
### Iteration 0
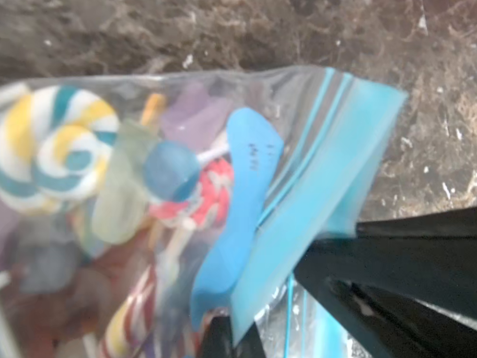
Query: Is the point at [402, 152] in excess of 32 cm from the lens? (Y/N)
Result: N

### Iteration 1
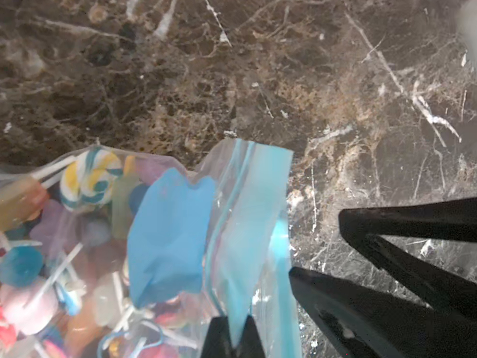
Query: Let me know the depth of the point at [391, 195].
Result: Approximately 26.5 cm.
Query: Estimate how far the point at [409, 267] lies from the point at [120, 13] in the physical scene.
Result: Around 17.4 cm, point to point.
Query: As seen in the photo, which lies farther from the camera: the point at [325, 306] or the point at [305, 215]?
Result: The point at [305, 215] is deeper.

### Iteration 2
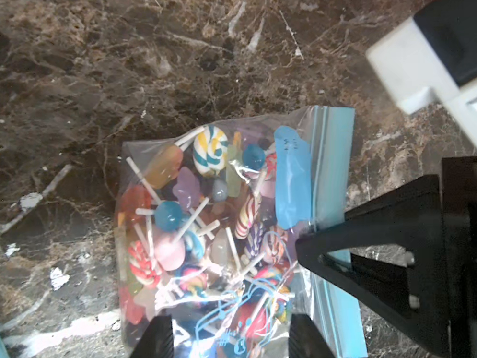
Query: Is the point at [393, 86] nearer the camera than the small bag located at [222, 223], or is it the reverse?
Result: That's the point at [393, 86].
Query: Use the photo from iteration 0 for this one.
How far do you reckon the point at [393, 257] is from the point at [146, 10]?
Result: roughly 9.4 cm
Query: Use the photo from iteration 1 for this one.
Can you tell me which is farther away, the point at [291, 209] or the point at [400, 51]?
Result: The point at [400, 51] is farther.

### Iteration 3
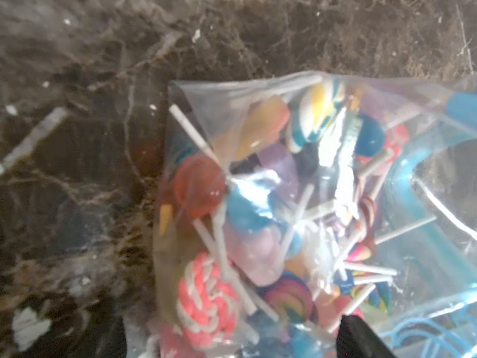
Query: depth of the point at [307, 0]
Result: Close to 12.7 cm.
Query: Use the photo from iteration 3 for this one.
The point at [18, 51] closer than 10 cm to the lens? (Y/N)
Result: Y
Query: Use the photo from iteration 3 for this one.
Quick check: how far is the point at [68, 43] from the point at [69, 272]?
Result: It comes to 5.7 cm.
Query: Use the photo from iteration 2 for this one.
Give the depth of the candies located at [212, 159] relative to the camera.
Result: About 16.8 cm from the camera.
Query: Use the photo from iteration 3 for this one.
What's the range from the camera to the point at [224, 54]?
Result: Maybe 10.8 cm.
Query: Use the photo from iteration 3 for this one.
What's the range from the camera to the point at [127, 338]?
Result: 10.4 cm or so.
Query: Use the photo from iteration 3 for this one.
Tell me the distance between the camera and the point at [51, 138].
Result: It's about 8.0 cm away.
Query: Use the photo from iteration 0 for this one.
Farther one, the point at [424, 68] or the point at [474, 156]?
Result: It's the point at [474, 156].
